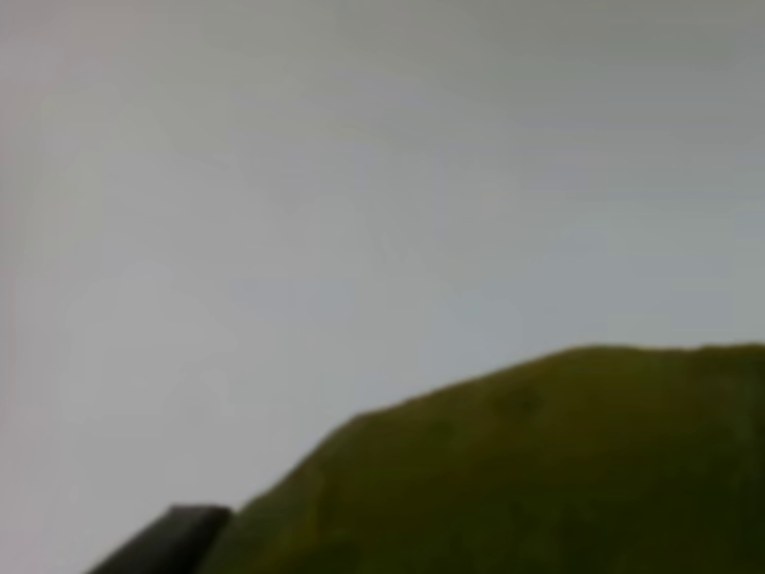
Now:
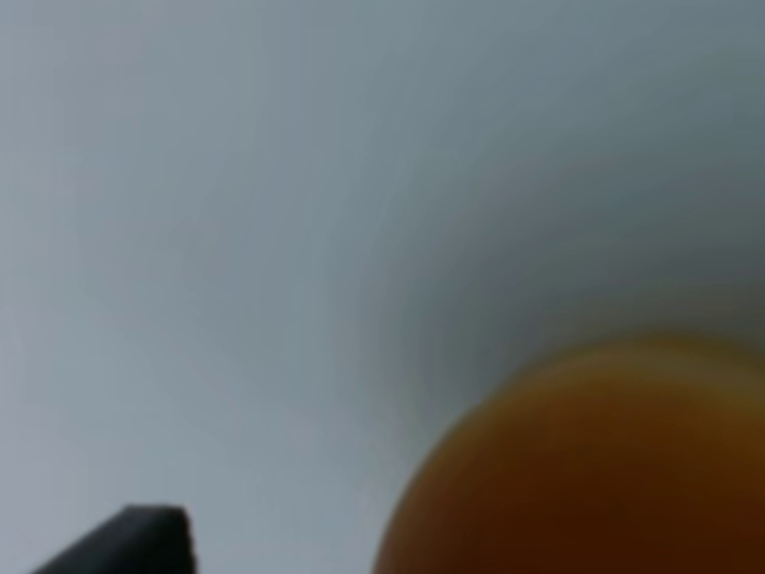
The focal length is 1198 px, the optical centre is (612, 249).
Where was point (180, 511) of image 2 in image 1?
on the gripper
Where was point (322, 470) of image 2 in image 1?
out of view
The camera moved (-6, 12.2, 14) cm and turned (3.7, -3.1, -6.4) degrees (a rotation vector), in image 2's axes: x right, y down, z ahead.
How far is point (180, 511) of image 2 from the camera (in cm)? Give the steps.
In image 1: it moves with the camera, so can't triangulate
Estimated depth ≈ 11.7 cm
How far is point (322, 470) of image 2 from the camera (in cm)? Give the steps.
In image 1: out of view, so can't triangulate
Estimated depth ≈ 16.1 cm
